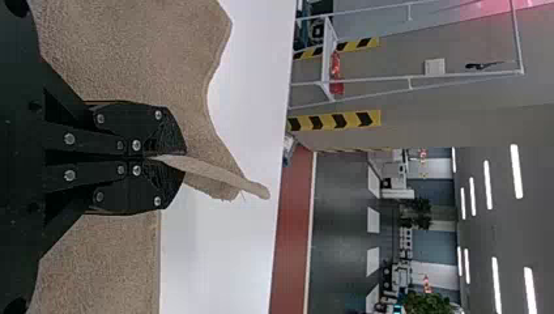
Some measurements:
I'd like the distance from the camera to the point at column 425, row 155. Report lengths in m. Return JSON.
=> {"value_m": 12.017}
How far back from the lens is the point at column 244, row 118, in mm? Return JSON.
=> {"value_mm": 438}
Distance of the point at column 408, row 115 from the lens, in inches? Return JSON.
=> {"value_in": 77.9}
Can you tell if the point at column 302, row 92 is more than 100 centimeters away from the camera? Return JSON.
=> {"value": true}
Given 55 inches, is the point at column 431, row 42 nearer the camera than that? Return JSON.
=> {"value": false}
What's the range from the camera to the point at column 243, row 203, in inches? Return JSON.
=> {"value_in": 16.7}
